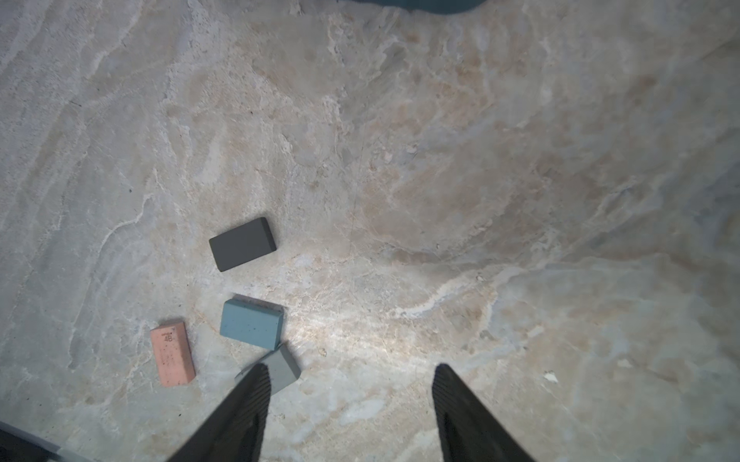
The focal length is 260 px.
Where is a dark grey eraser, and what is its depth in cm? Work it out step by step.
Pixel: (245, 243)
Edge pixels: (213, 255), (271, 232)
Size in pixels = √((271 - 213)² + (255 - 232)²) = 62 px
Actual size ≈ 4.6 cm
Distance from the camera = focal length × actual size / size in pixels = 260 × 4.6 / 62 = 19.3 cm
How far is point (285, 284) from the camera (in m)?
0.194
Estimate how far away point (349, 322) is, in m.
0.189
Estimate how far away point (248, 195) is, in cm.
19.4
